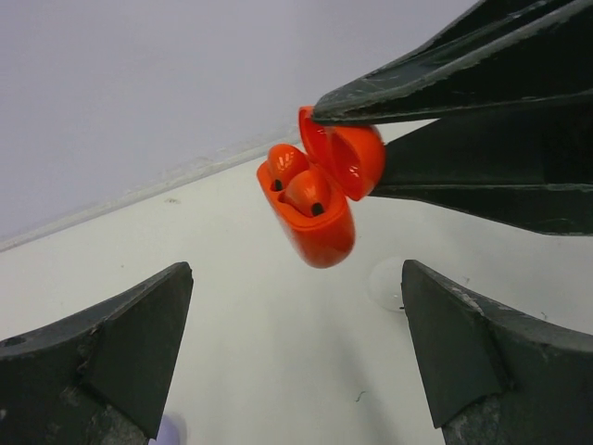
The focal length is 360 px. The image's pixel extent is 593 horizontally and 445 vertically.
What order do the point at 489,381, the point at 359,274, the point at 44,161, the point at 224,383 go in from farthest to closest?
the point at 44,161, the point at 359,274, the point at 224,383, the point at 489,381

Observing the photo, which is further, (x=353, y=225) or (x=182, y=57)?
(x=182, y=57)

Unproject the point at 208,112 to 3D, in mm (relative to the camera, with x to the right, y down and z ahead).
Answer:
(-128, -150, 496)

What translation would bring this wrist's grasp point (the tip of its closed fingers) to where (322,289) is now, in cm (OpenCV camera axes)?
(2.1, 4.0, 16.7)

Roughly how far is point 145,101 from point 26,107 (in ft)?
0.455

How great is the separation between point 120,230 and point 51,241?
0.387 feet

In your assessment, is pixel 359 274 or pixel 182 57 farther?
pixel 182 57

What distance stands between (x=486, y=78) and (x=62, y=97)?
0.508 metres

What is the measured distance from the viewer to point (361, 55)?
0.502m

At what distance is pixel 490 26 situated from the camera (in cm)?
10.6

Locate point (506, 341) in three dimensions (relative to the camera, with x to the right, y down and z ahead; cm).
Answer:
(4.2, 2.5, 7.4)

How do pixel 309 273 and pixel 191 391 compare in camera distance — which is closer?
pixel 191 391

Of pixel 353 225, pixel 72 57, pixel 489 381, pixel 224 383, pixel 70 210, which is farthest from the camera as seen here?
pixel 70 210

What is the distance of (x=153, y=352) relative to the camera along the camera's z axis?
10.9 centimetres

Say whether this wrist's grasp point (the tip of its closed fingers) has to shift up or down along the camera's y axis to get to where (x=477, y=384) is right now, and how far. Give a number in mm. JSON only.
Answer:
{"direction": "down", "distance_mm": 20}

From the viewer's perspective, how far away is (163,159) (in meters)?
0.517

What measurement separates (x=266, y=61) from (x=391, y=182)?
16.56 inches

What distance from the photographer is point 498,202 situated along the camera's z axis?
105 mm

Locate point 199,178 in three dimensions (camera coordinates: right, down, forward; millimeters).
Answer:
(-153, -65, 540)

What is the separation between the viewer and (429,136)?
0.121m

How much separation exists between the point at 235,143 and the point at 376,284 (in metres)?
0.324

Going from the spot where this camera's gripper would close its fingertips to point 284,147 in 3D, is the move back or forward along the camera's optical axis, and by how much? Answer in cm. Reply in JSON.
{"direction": "back", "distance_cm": 2.7}

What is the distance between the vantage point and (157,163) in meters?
0.517

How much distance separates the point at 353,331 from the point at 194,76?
377 mm

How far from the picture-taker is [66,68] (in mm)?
425

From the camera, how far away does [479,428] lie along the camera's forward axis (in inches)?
3.39

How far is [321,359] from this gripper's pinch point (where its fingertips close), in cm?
14.3
